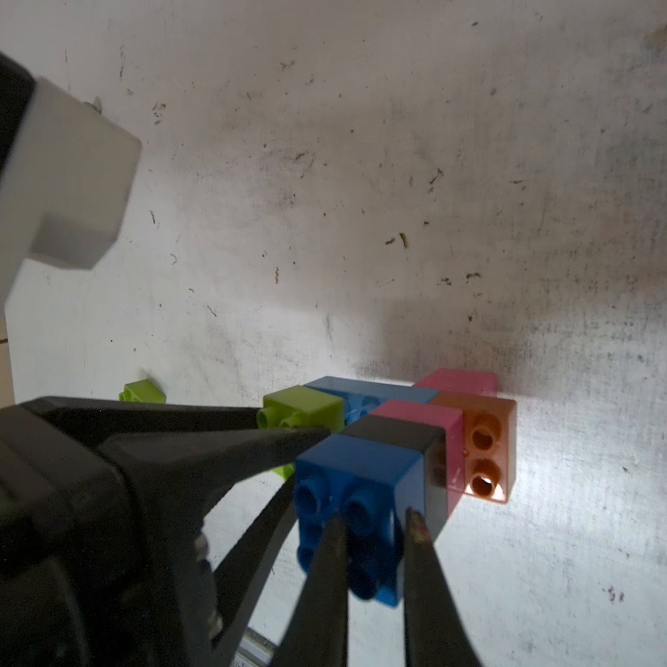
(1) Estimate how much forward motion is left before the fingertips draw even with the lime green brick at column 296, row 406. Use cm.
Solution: 7.1
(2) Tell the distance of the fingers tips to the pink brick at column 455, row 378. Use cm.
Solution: 10.4
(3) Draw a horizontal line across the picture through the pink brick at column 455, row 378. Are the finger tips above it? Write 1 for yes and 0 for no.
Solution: 0
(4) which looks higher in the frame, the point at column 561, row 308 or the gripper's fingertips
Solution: the point at column 561, row 308
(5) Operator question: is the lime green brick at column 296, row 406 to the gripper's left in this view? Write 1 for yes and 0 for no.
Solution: 1
